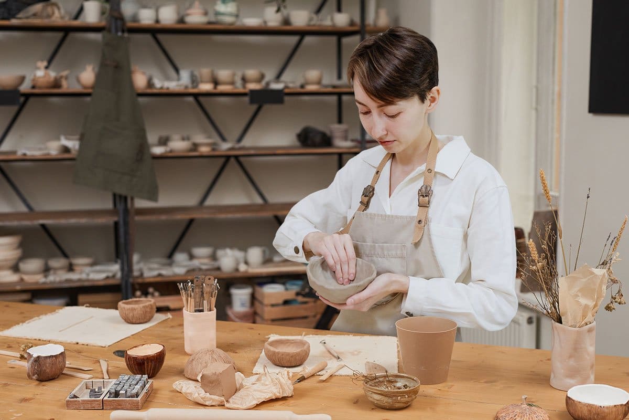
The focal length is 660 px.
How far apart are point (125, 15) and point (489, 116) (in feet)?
7.43

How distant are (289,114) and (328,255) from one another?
3032 millimetres

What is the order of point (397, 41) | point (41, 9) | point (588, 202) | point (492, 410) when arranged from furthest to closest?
point (41, 9) > point (588, 202) > point (397, 41) > point (492, 410)

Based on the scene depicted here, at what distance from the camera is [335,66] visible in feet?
15.2

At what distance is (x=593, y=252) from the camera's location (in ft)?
7.81

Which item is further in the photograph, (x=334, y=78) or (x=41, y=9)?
(x=334, y=78)

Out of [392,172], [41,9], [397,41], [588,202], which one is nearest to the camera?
[397,41]

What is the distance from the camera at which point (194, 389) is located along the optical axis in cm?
137

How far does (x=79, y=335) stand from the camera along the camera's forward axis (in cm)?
181

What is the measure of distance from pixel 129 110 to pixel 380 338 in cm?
268

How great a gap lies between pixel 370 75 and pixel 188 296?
2.35 feet

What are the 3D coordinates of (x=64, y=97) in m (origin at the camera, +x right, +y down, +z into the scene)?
(-1.65, -0.74, 4.33)

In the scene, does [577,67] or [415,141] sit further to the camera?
[577,67]

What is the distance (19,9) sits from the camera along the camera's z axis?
3898 millimetres

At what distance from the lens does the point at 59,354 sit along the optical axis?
4.95 feet

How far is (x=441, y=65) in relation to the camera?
3.79 m

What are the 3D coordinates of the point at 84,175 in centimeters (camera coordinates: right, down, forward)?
(-135, -20, 385)

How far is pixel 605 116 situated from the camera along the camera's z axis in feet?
7.67

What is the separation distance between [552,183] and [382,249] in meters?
1.98

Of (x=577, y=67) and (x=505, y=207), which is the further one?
(x=577, y=67)

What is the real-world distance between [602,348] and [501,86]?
167 cm

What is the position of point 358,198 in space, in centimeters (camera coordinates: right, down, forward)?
(13, -4, 200)

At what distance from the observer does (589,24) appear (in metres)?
2.37
